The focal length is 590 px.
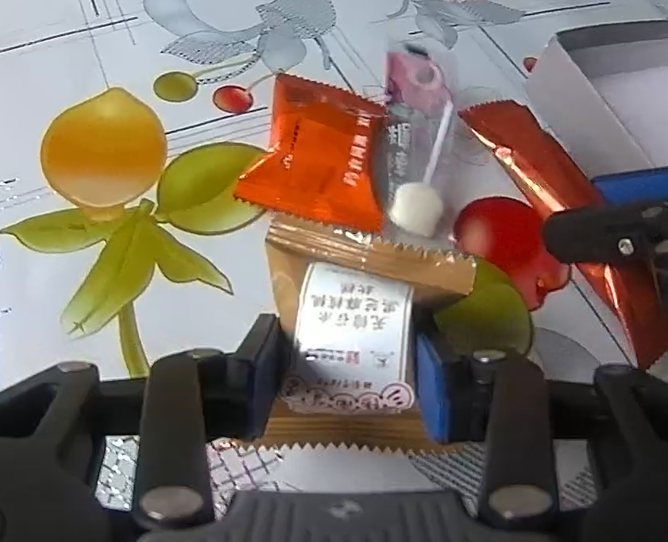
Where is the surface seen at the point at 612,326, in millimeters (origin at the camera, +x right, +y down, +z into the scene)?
(118, 27, 231)

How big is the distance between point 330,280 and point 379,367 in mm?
27

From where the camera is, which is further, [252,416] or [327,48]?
[327,48]

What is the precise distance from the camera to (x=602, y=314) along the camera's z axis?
0.767 ft

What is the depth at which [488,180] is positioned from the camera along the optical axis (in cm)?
25.7

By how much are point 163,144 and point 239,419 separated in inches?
6.08

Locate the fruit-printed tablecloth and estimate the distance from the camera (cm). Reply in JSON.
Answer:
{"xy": [15, 104], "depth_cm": 22.4}

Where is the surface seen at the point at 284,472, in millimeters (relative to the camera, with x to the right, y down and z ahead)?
(-16, 65, 181)

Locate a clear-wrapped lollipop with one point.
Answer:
[416,167]

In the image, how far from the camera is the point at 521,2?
0.340m

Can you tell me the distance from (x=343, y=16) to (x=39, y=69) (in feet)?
0.526

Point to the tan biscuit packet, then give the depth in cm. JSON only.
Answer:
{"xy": [357, 318], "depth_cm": 14.7}

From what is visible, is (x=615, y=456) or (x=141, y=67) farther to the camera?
(x=141, y=67)

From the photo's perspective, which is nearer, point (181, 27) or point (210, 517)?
point (210, 517)

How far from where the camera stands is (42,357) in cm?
18.0

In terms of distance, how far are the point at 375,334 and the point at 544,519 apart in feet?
0.281

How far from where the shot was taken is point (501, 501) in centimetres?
6.4

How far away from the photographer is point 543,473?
0.225 feet

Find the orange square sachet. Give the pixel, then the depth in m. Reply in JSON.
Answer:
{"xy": [321, 155], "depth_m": 0.220}

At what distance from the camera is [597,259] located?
6.89 inches

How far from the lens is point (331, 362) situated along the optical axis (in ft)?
0.478
